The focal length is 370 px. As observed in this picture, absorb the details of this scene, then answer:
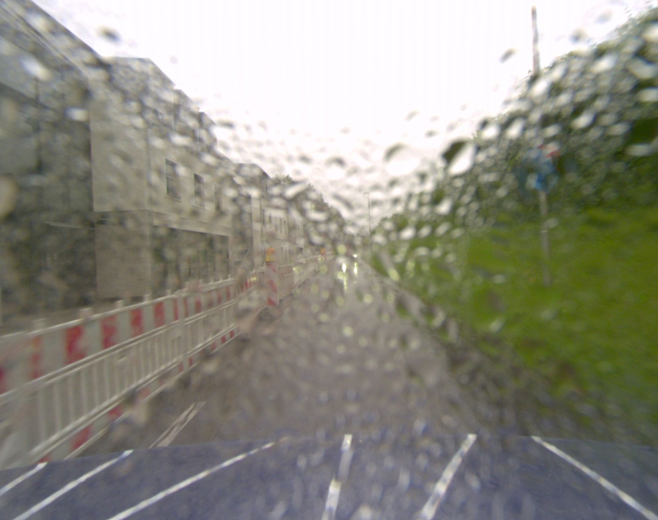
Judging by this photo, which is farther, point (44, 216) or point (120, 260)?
point (120, 260)

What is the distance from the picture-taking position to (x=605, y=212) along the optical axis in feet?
26.9

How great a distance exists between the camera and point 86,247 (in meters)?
12.1

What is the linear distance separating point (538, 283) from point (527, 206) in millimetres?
5982

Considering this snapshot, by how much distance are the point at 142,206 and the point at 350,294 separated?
24.7 feet

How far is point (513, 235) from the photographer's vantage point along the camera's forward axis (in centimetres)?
1141

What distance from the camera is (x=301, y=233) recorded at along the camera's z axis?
52.1 m

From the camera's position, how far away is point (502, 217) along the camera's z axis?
14222 mm

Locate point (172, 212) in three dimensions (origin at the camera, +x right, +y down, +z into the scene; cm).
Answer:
(-584, -182, 1419)

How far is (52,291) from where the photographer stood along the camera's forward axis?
425 inches

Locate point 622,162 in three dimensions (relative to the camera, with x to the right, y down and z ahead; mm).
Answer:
(6393, -2111, 7526)

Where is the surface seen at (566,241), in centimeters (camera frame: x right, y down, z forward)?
(537, -41, 791)

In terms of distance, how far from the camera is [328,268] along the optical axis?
30058 mm

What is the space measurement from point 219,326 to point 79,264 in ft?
27.9

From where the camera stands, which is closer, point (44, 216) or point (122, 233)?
point (44, 216)

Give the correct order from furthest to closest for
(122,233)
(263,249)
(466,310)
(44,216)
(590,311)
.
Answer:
(263,249)
(122,233)
(44,216)
(466,310)
(590,311)

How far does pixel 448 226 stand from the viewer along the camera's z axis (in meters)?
21.7

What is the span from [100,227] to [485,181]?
14.2 metres

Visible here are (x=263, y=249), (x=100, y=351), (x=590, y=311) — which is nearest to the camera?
(x=100, y=351)

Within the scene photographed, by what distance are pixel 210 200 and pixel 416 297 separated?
11.6 metres

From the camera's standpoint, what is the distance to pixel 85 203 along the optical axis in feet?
40.6

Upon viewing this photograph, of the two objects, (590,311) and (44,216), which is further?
(44,216)

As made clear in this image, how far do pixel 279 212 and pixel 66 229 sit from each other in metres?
24.7
